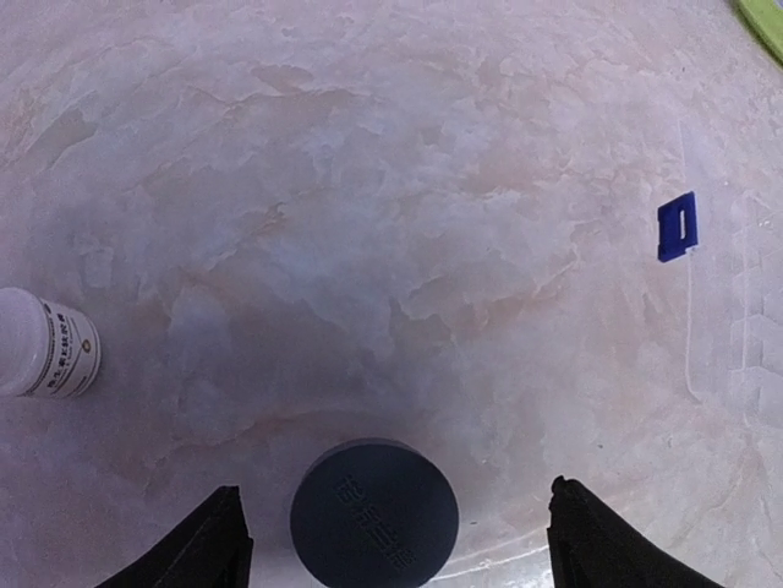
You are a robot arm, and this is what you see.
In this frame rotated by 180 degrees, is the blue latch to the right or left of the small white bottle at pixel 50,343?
left
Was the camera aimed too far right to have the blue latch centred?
no
